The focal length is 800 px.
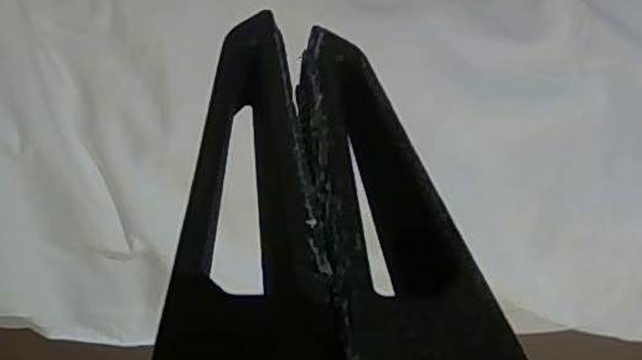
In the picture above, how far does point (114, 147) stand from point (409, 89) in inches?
6.77

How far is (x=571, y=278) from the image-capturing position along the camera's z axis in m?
0.511

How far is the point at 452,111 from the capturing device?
461mm

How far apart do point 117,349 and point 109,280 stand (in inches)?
12.71

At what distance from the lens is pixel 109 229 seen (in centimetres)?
47.8

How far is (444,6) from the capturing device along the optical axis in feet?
1.491

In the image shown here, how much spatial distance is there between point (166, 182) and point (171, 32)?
0.086m

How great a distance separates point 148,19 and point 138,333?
0.217 metres

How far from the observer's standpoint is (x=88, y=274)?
1.645 feet

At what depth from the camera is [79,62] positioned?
1.464 ft

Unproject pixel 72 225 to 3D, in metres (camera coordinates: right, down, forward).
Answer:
(-0.151, 0.028, 0.477)

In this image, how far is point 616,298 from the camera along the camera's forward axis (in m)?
0.524

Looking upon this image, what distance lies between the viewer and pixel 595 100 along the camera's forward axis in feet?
1.533

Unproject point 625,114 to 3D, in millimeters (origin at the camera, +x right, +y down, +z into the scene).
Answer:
(171, -38, 470)

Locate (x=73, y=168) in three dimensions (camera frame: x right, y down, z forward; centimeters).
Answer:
(-14.5, -0.6, 46.0)

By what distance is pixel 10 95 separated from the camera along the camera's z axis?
17.55 inches

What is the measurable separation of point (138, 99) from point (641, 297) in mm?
334

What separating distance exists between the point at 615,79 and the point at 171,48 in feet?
0.825
